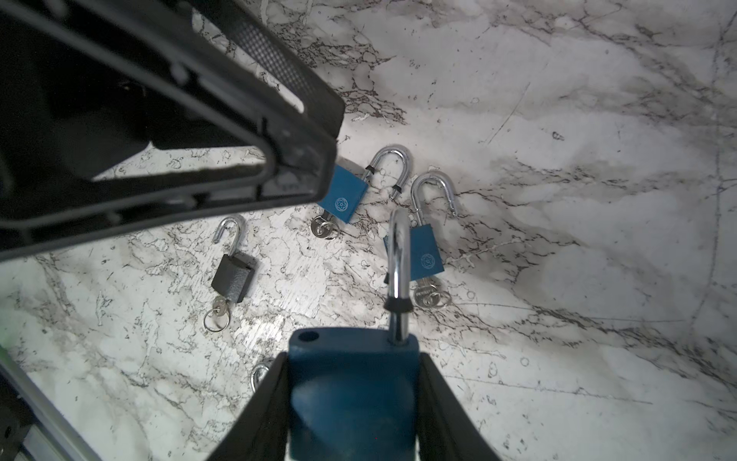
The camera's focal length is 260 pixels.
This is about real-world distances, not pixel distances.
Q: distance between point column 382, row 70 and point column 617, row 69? 17.2 cm
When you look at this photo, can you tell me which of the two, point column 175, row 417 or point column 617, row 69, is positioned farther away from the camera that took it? point column 175, row 417
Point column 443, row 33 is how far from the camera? 21.5 cm
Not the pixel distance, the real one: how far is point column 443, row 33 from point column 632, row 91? 14.2 cm
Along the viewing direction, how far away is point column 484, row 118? 20.1 cm
